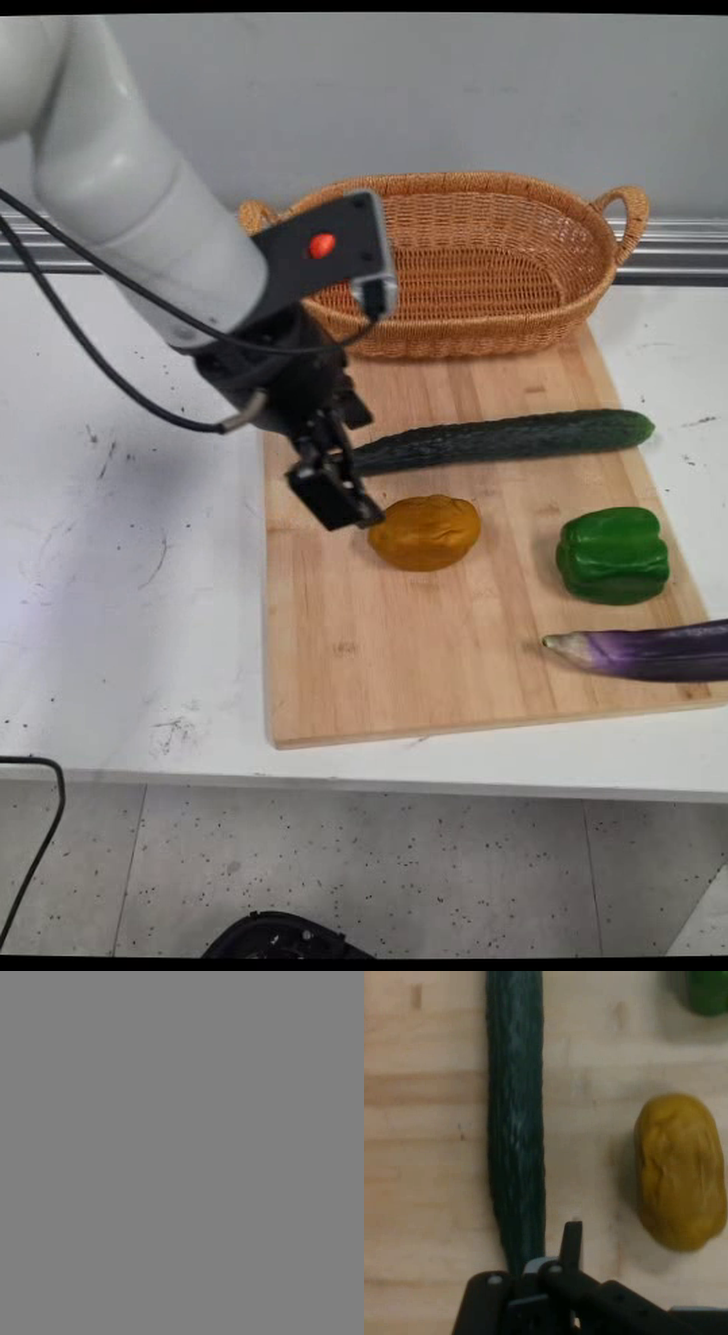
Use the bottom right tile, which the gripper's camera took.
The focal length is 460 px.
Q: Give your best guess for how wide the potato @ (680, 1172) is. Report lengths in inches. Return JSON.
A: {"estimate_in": 1.9}
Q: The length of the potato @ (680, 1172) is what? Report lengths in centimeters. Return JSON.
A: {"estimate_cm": 9.5}
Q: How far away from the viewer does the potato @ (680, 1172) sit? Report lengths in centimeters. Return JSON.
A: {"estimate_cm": 25.5}
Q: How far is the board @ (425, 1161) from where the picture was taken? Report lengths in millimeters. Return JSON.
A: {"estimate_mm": 318}
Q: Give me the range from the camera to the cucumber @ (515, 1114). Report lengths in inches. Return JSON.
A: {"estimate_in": 11.1}
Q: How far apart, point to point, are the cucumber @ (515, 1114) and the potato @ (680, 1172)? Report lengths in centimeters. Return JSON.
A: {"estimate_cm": 10.6}
